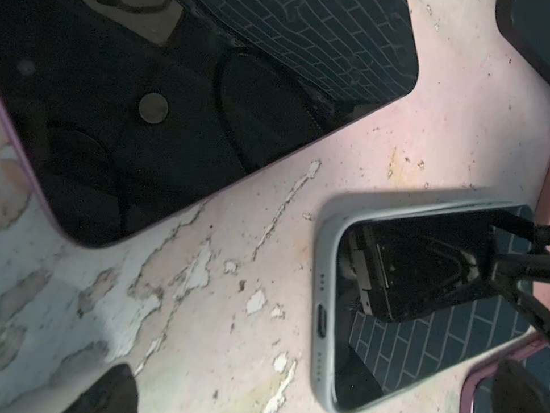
<question>If you pull the phone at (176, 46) toward the centre of the photo, on which side of it are you, right or left?</question>
<answer>right</answer>
<question>If the goal is to get the phone nearer the photo's vertical midline, should I tap its right or left side?</question>
<answer>left</answer>
